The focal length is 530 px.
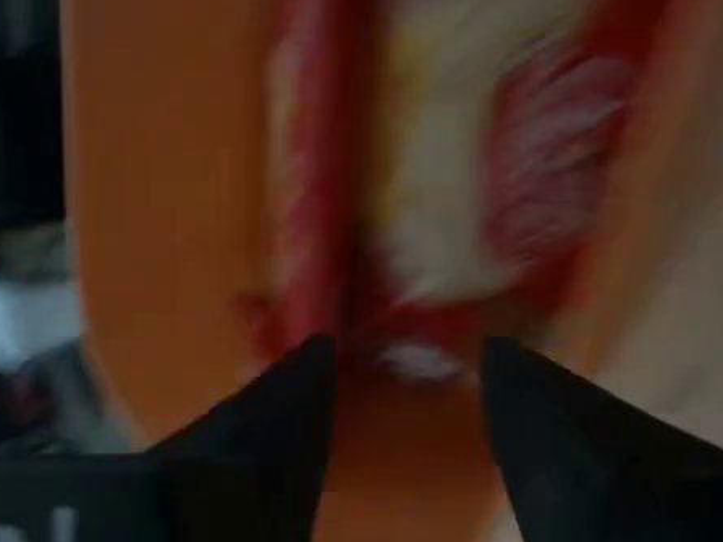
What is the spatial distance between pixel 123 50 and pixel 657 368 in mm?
216

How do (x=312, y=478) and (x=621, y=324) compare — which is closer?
(x=312, y=478)

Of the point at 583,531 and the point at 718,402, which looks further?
the point at 718,402

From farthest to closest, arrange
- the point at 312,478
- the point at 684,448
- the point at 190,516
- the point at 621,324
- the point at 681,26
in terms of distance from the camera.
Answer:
1. the point at 621,324
2. the point at 681,26
3. the point at 312,478
4. the point at 684,448
5. the point at 190,516

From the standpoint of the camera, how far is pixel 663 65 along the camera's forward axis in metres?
0.160

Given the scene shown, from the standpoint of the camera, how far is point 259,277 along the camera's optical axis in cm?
25.1

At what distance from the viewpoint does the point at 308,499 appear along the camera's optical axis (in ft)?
0.266

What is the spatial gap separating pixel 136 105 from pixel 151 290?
0.241ft

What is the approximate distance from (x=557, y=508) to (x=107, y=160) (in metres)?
0.185

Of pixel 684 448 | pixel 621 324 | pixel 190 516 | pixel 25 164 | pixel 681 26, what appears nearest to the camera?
pixel 190 516

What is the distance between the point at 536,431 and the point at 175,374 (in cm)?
17.6

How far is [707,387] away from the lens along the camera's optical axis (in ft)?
0.566

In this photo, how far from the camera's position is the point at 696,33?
0.508 feet

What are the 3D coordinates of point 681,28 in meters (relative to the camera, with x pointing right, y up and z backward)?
(0.097, 0.074, -0.156)

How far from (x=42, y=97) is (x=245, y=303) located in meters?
2.014

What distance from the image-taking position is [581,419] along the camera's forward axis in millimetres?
68

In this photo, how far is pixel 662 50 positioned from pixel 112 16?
17.7 cm

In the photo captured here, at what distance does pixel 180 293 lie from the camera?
0.745 feet

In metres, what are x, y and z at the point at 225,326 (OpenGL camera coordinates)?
(-0.061, -0.025, -0.237)

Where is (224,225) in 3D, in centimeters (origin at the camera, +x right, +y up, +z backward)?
(-6.2, 2.0, -23.6)

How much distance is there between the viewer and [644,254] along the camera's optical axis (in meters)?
0.178

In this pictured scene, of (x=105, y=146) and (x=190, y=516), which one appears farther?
(x=105, y=146)

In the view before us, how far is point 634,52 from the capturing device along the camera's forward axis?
164 millimetres
